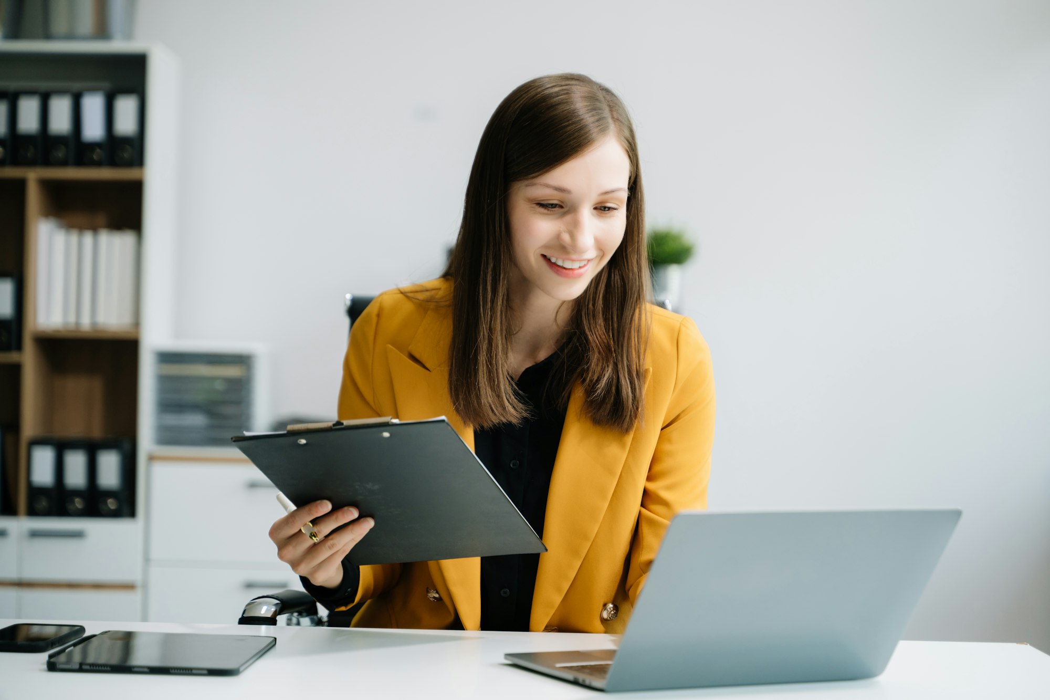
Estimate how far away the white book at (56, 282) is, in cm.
263.9
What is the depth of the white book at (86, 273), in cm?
264.8
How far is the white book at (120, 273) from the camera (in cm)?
265.8
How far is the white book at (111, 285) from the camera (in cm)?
265.8
